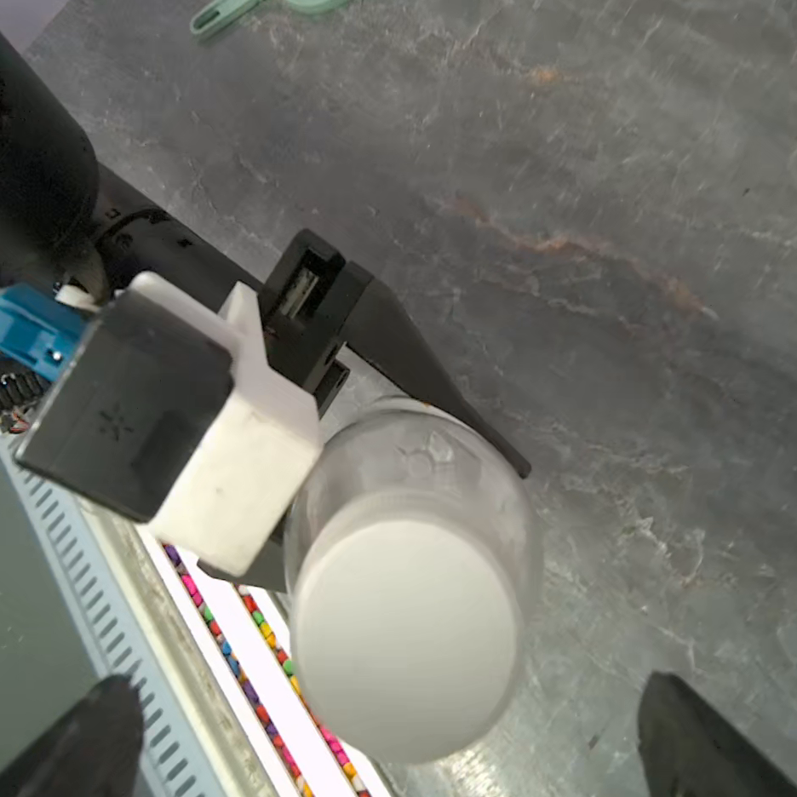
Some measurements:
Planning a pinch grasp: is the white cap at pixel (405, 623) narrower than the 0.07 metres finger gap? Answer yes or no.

Yes

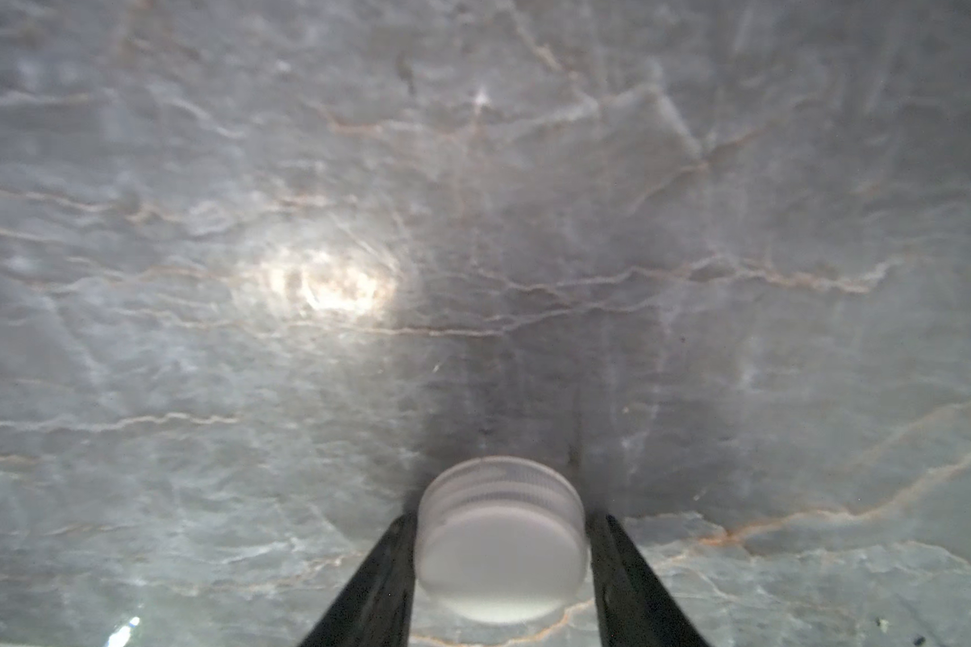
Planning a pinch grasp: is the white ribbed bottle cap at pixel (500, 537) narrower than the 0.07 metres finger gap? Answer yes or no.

Yes

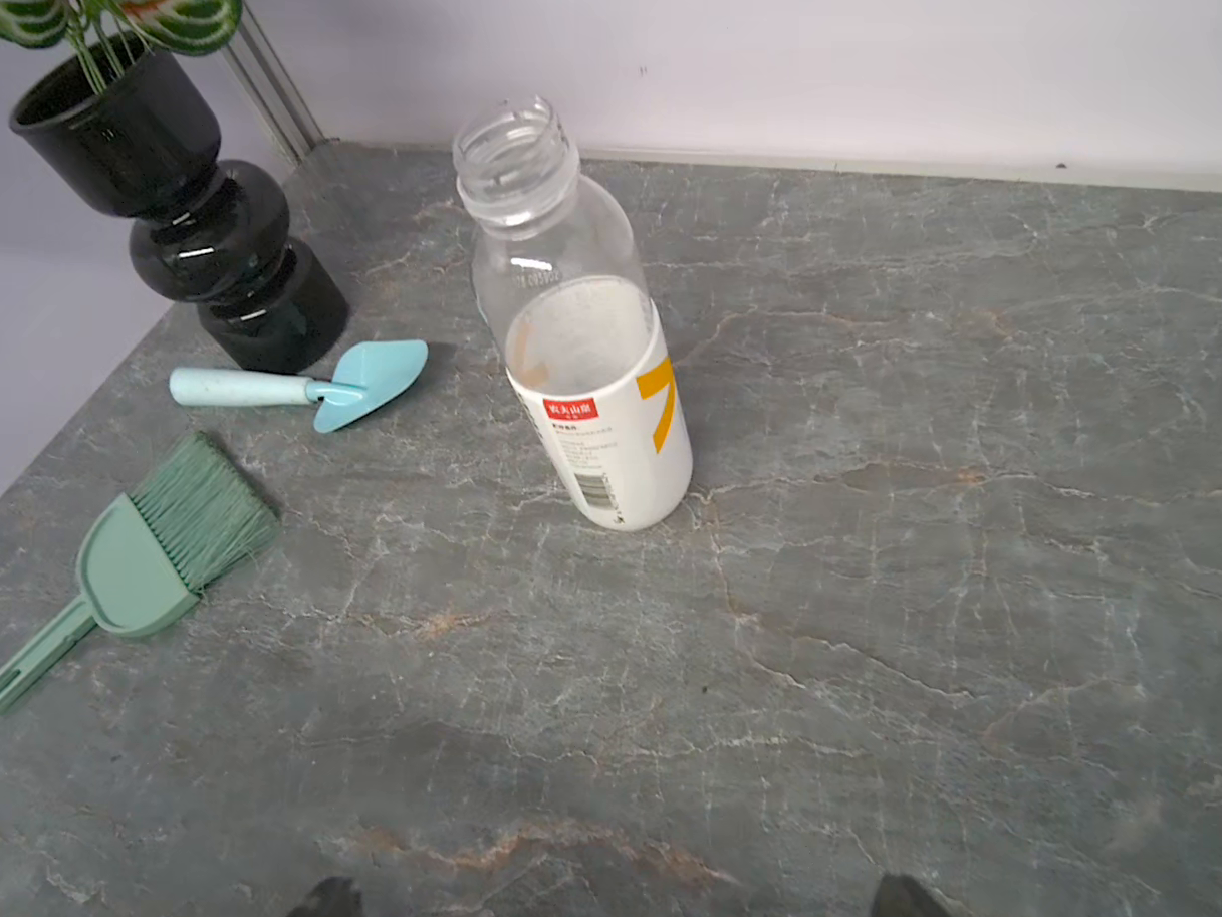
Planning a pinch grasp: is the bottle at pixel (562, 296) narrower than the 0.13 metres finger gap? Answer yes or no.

Yes

